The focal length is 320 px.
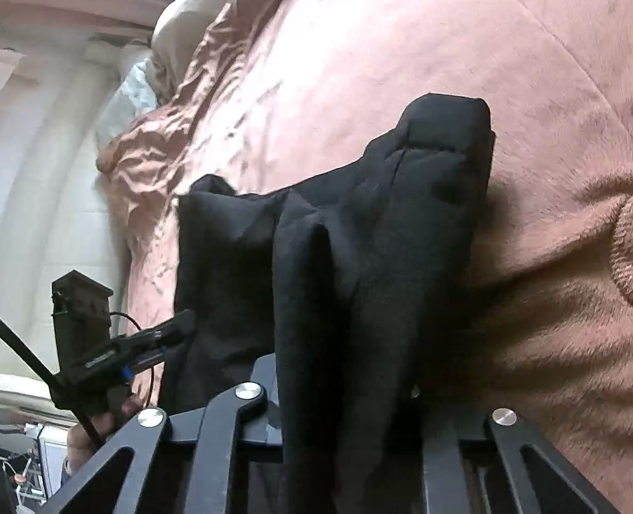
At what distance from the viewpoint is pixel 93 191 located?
1.138m

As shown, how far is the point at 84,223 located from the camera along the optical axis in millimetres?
1079

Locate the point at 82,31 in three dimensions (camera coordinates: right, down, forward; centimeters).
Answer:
(-118.2, -110.2, 104.1)

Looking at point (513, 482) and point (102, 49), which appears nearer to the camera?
point (513, 482)

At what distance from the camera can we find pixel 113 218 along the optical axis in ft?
3.741

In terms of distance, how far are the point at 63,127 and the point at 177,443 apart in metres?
1.656

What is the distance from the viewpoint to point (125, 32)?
44.61 inches

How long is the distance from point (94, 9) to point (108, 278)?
4.131 ft

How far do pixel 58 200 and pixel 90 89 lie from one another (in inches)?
25.82

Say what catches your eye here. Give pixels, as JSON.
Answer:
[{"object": "black garment", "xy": [361, 234]}]

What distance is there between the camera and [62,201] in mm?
1047

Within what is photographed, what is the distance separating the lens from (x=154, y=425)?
0.223 feet

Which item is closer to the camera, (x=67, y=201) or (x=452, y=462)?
(x=452, y=462)

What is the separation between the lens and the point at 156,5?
3.412ft

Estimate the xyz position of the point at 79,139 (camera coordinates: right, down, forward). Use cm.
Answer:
(-108.3, -52.4, 115.6)

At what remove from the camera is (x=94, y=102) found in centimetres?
124.3

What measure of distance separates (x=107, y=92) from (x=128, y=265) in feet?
3.158
